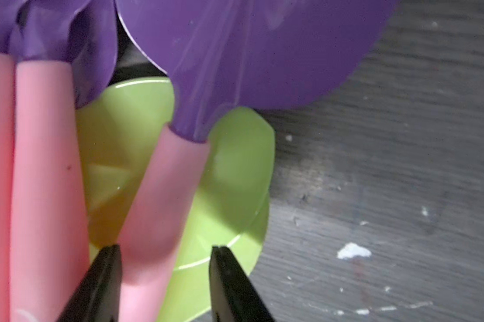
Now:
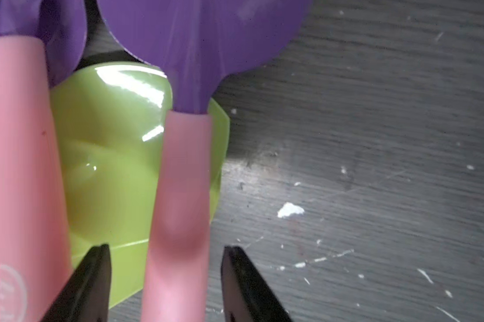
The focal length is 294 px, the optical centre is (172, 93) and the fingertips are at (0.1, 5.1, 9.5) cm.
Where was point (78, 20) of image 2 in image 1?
[108, 35]
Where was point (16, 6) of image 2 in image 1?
[45, 26]
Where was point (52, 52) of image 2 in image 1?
[80, 71]
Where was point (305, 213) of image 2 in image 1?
[373, 256]
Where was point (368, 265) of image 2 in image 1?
[451, 321]
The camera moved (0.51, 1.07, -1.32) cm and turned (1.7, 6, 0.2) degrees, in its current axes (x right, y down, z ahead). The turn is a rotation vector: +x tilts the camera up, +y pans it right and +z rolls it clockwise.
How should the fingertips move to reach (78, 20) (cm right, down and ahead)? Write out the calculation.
Same point in image 1: (108, 35)
Lens distortion: small
Without the rotation = (108, 35) rotated by (-1.7, -6, -0.2) degrees = (75, 43)
Shift in y = 43 − 20 = 23 px
Pixels from centre = 43 − 93 = -50 px
Depth = (focal length × move down − pixels from centre × move ahead) / shift = (294 × 1.07 − (-50) × (-1.32)) / 23 = (314.58 − 66) / 23 = 248.58 / 23 = 10.8 cm
Right of the camera ≈ -3.5 cm
Down from the camera ≈ -2.5 cm
From the fingertips = (right, down, depth) − fingertips = (-3.5, -2.5, 10.8) − (0.1, 5.1, 9.5) = (-3.6, -7.6, 1.3) cm
Would the fingertips close on that exact spot? no
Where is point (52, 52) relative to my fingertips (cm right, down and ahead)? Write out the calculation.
Same point in image 1: (80, 71)
Lens distortion: small
Without the rotation = (80, 71) rotated by (-1.7, -6, -0.2) degrees = (45, 79)
Shift in y = 79 − 52 = 27 px
Pixels from centre = 79 − 93 = -14 px
Depth = (focal length × move down − pixels from centre × move ahead) / shift = (294 × 1.07 − (-14) × (-1.32)) / 27 = (314.58 − 18.48) / 27 = 296.1 / 27 = 11.0 cm
Right of the camera = (x − centre x) × depth / focal length = (52 − 172) × 11.0 / 294 = -4.5 cm
Down from the camera = (y − centre y) × depth / focal length = (52 − 93) × 11.0 / 294 = -1.5 cm
From the fingertips = (right, down, depth) − fingertips = (-4.5, -1.5, 11.0) − (0.1, 5.1, 9.5) = (-4.6, -6.6, 1.5) cm
Would the fingertips close on that exact spot? no
